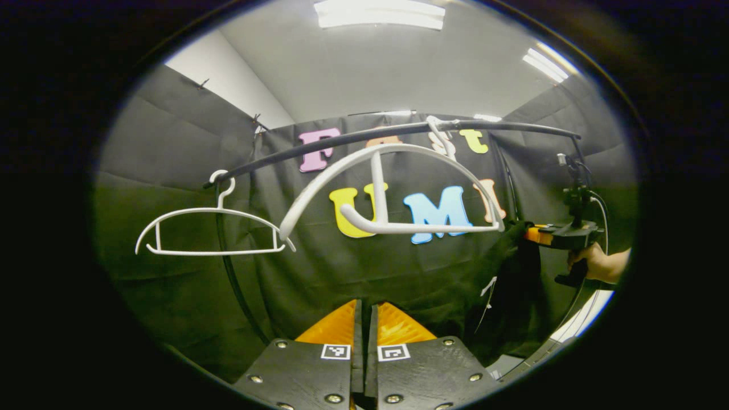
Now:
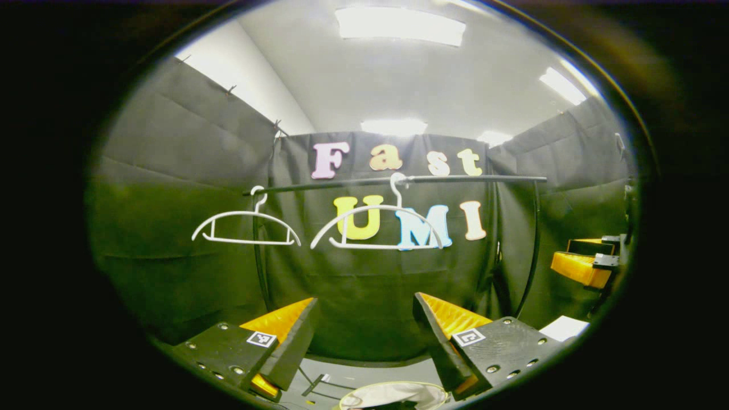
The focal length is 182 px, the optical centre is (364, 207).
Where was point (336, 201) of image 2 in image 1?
[332, 195]
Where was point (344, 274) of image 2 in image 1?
[353, 280]
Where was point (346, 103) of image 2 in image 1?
[329, 97]
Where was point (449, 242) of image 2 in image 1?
[469, 228]
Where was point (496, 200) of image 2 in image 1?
[509, 177]
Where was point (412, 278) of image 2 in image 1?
[434, 274]
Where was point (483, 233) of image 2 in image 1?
[503, 213]
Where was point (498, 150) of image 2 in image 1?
[500, 125]
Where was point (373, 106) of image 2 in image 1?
[357, 97]
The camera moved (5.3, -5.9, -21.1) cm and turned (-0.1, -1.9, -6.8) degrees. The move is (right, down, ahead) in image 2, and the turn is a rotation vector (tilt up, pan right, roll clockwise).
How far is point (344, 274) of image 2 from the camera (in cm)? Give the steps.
Match in image 1: (353, 280)
Lens distortion: too large to triangulate
Depth: about 113.4 cm
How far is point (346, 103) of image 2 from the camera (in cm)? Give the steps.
Match in image 1: (329, 97)
Lens distortion: too large to triangulate
Depth: about 246.5 cm
